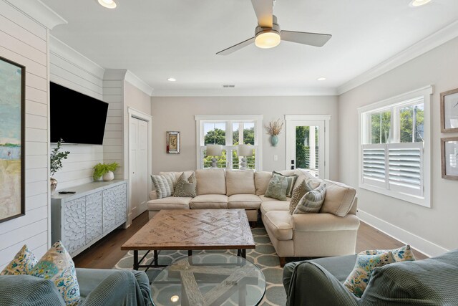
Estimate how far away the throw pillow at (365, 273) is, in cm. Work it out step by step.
Edge pixels: (391, 252), (351, 293)
Physical span ≈ 28.2 cm
Span in pixels = sqrt((391 - 351)^2 + (293 - 252)^2) = 57 px
Focal length ≈ 220 px
Depth = focal length * physical span / span in pixels = 220 * 28.2 / 57 = 108.8 cm
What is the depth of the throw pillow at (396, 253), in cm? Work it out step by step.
Edge pixels: (358, 254), (412, 249)
Physical span ≈ 25.4 cm
Span in pixels = sqrt((412 - 358)^2 + (254 - 249)^2) = 54 px
Depth = focal length * physical span / span in pixels = 220 * 25.4 / 54 = 103.5 cm
